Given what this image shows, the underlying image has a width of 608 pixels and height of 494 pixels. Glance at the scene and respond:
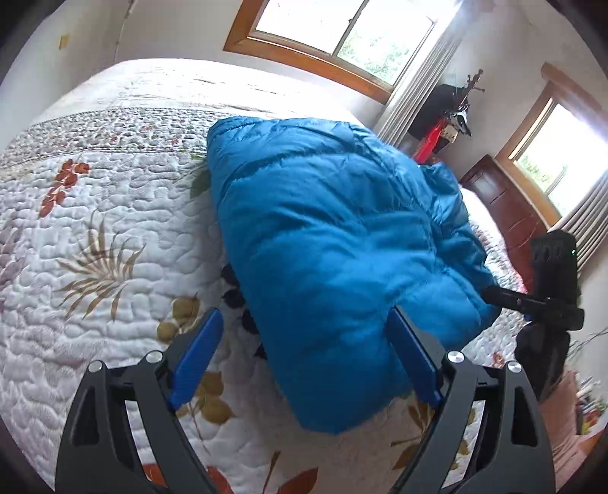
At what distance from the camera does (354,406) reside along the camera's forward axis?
0.096 metres

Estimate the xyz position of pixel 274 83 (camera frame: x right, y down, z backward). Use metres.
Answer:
(-0.114, -0.624, -0.705)

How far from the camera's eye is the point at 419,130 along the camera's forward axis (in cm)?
190.1

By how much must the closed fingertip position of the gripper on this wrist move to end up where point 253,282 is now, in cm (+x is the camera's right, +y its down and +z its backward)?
(-3.0, -1.6, 0.0)

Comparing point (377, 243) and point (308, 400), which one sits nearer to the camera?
point (308, 400)

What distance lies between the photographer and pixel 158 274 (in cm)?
16.8

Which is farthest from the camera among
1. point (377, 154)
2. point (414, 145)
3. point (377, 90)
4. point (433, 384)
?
point (414, 145)

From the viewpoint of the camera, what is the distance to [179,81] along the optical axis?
1.494 ft

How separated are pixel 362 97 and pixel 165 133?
75.99 inches

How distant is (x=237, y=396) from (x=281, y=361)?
0.202 feet

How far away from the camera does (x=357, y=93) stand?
163.3cm

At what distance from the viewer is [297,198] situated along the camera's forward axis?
145 millimetres

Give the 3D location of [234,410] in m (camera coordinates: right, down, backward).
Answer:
(-0.050, 0.113, -0.130)

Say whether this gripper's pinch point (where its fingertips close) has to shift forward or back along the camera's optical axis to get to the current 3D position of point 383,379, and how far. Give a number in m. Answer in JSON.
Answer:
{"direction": "back", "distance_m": 0.029}

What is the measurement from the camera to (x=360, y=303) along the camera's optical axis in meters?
0.114

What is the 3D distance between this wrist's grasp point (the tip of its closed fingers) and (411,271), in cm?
7.2

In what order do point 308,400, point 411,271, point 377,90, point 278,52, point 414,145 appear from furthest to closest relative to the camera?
point 414,145 > point 377,90 > point 278,52 > point 411,271 > point 308,400

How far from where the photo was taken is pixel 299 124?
0.210 m

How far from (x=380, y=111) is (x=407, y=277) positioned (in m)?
2.223

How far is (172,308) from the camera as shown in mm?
157

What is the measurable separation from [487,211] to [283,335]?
245.7 centimetres

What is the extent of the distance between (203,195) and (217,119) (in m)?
0.220

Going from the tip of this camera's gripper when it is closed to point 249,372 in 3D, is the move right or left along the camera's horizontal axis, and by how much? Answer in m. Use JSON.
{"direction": "left", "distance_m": 0.041}

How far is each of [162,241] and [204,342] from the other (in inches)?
5.52

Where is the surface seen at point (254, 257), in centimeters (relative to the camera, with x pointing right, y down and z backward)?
(-2.9, 0.4, -13.3)

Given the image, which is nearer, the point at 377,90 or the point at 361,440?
the point at 361,440

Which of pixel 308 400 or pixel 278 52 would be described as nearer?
pixel 308 400
